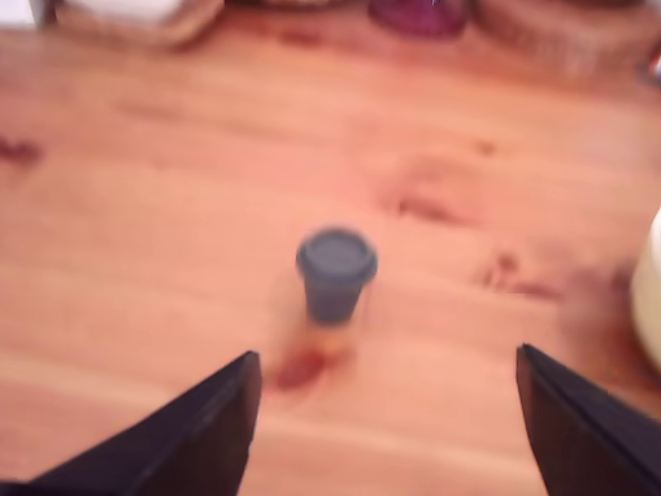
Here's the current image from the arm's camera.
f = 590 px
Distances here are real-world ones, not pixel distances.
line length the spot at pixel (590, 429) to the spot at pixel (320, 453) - 174mm
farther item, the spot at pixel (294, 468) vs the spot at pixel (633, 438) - the spot at pixel (294, 468)
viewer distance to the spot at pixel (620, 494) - 86mm
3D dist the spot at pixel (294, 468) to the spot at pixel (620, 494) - 178mm
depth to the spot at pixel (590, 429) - 93mm
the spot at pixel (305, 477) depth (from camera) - 243mm
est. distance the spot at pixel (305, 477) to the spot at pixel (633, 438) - 178mm
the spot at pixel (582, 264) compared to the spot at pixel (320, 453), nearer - the spot at pixel (320, 453)
